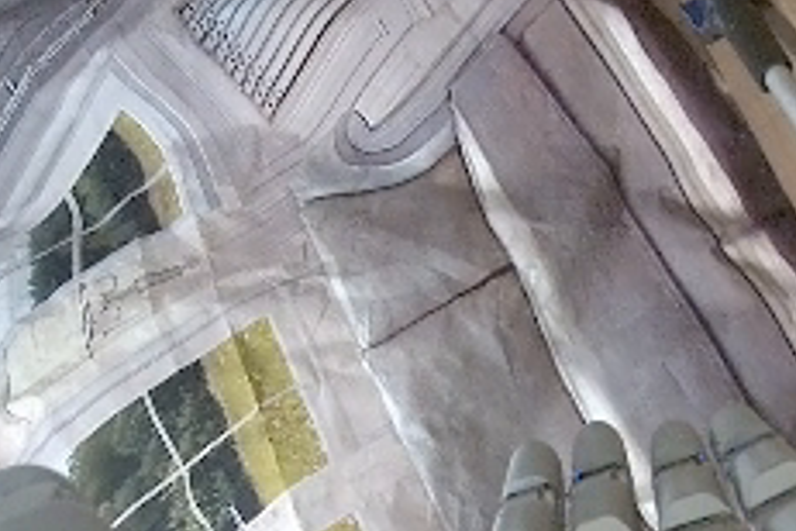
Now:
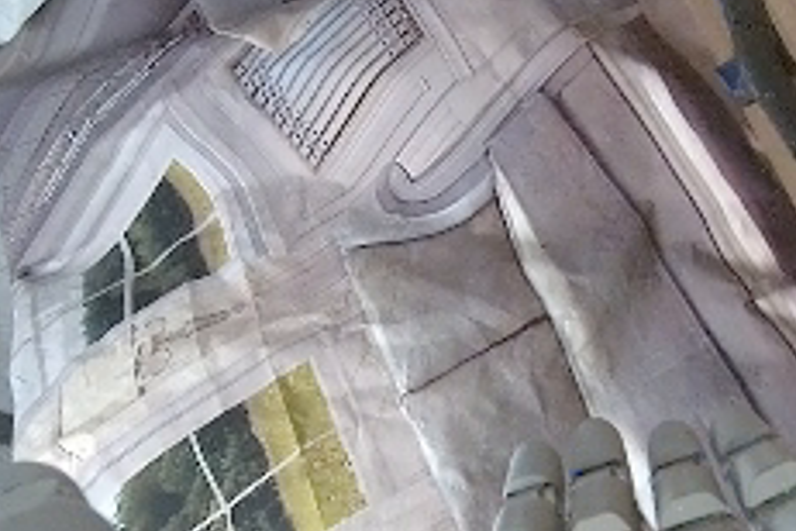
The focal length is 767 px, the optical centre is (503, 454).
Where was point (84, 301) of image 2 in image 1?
[30, 260]
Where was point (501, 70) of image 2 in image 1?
[460, 11]
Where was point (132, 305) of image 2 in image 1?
[80, 263]
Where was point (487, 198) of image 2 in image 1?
[448, 146]
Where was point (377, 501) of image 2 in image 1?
[339, 459]
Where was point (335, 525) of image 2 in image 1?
[297, 484]
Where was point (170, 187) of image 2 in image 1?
[118, 140]
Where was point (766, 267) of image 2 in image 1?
[733, 212]
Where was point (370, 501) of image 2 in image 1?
[332, 459]
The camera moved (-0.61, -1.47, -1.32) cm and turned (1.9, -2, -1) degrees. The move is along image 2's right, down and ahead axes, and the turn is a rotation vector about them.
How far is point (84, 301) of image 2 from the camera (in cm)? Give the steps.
In image 1: (30, 260)
Lens distortion: small, but non-square pixels can throw off triangulation
Estimated depth ≈ 87.8 cm
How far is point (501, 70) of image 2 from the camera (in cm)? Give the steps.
In image 1: (460, 11)
Lens distortion: small, but non-square pixels can throw off triangulation
Estimated depth ≈ 71.5 cm
